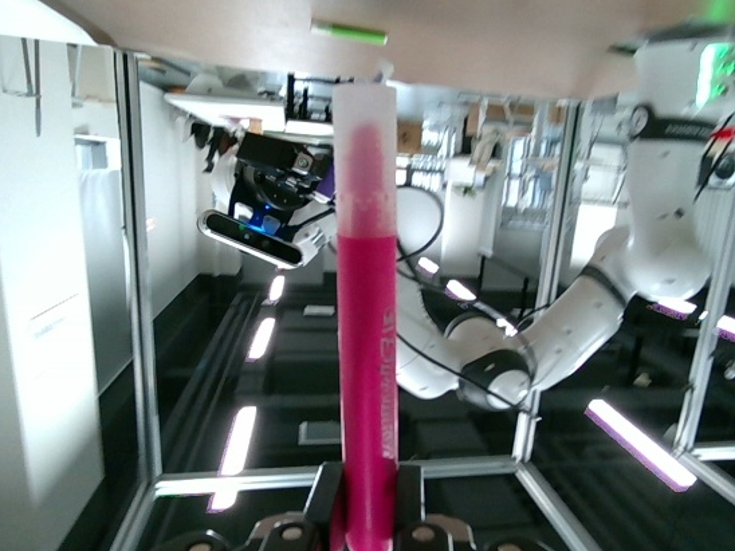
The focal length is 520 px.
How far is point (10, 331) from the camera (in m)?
2.483
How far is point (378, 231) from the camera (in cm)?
13.1
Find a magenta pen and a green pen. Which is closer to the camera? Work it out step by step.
Magenta pen: pixel (366, 318), depth ≈ 13.4 cm
Green pen: pixel (349, 32), depth ≈ 87.3 cm
Compare the depths: 13.4 < 87.3
Closer: magenta pen
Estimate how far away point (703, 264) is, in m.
0.787
